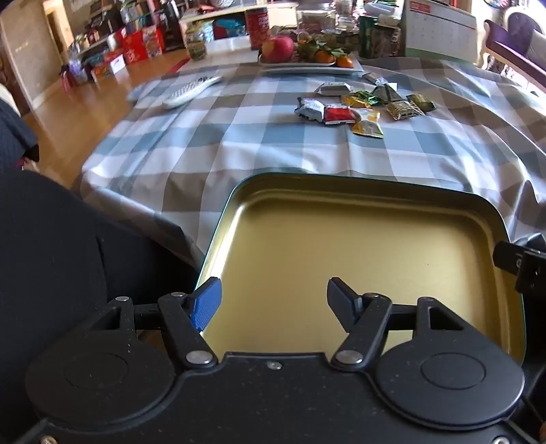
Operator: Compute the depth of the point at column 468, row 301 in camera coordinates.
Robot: 18.9 centimeters
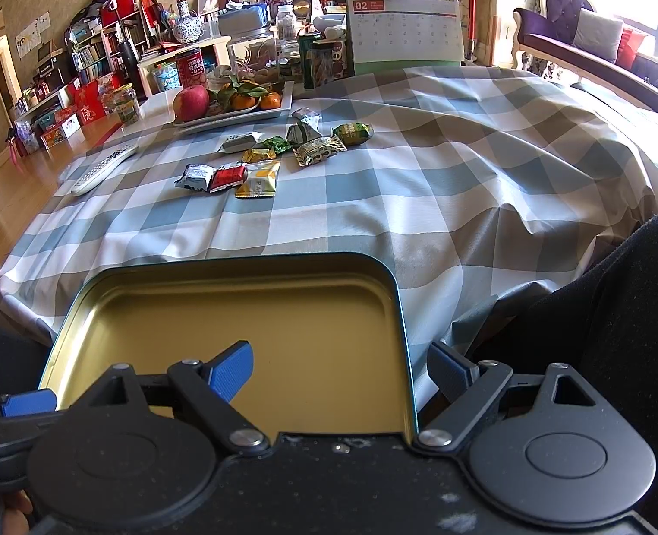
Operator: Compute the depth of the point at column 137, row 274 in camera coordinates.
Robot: 27.1 centimeters
